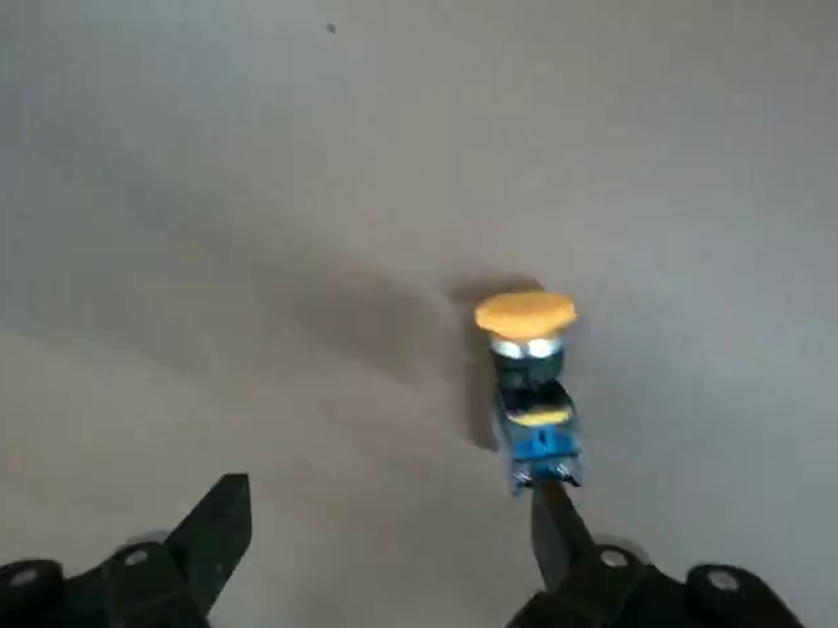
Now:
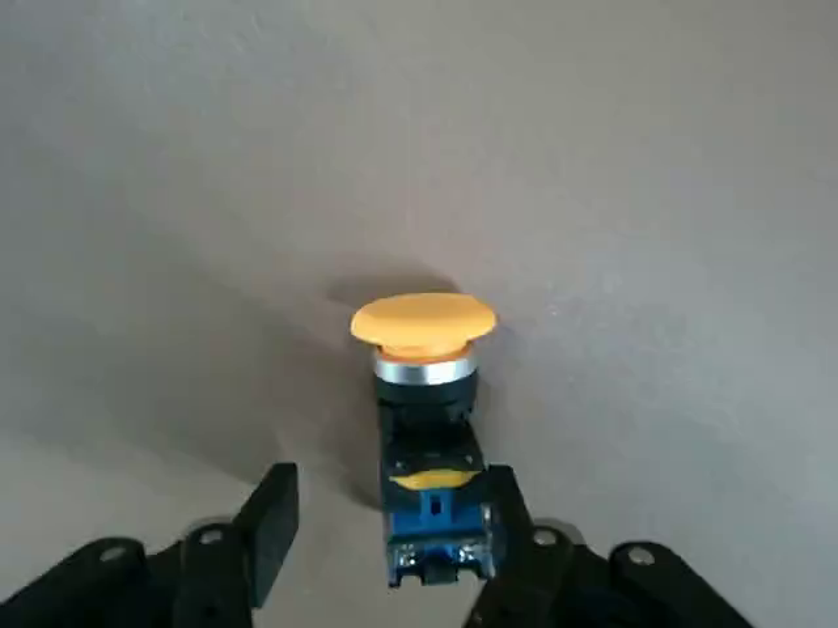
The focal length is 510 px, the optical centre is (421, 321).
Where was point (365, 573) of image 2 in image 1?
[474, 491]
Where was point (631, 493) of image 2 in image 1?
[665, 428]
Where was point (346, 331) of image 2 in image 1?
[465, 319]
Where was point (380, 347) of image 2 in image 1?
[493, 331]
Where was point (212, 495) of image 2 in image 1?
[368, 437]
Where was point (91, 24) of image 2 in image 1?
[293, 128]
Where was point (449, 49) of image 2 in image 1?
[527, 125]
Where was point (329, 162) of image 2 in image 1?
[447, 206]
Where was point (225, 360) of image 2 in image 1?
[377, 343]
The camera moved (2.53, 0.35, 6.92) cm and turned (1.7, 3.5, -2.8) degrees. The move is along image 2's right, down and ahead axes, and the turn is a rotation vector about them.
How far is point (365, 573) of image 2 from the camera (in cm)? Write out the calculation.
In image 1: (474, 491)
Lens distortion: small
Corrected for the turn = (474, 491) rotated by (-1.7, -3.5, 2.8) degrees = (434, 509)
Shift in x = 434 − 365 = 69 px
Pixels from centre = 434 − 421 = 13 px
Depth = (focal length × move right − pixels from centre × move ahead) / shift = (510 × 2.53 − 13 × 6.92) / 69 = (1290.3 − 89.96) / 69 = 1200.34 / 69 = 17.4 cm
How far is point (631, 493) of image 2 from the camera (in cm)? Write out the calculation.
In image 1: (665, 428)
Lens distortion: small
Corrected for the turn = (665, 428) rotated by (-1.7, -3.5, 2.8) degrees = (624, 452)
Shift in y = 452 − 493 = -41 px
Pixels from centre = 452 − 321 = 131 px
Depth = (focal length × move down − pixels from centre × move ahead) / shift = (510 × 0.35 − 131 × 6.92) / (-41) = (178.5 − 906.52) / (-41) = -728.02 / (-41) = 17.8 cm
